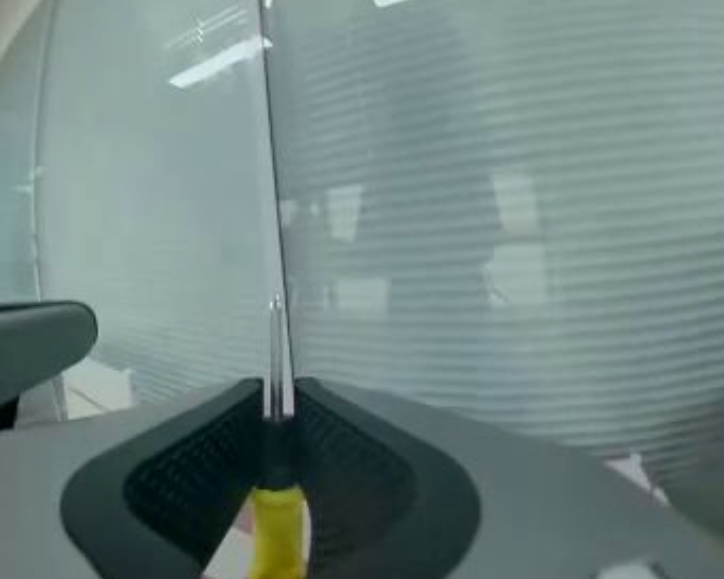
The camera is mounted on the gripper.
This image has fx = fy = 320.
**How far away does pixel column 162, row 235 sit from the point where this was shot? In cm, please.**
Somewhere near 58.2cm.

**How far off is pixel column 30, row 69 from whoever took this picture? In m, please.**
Roughly 0.682m from the viewpoint.

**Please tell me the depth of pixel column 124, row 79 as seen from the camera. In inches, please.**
Its depth is about 21.4in.

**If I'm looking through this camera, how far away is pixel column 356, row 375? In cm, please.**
Roughly 51.0cm from the viewpoint.

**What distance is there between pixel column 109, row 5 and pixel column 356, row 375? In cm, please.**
Around 117.9cm, point to point.

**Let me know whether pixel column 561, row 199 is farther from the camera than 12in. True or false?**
true

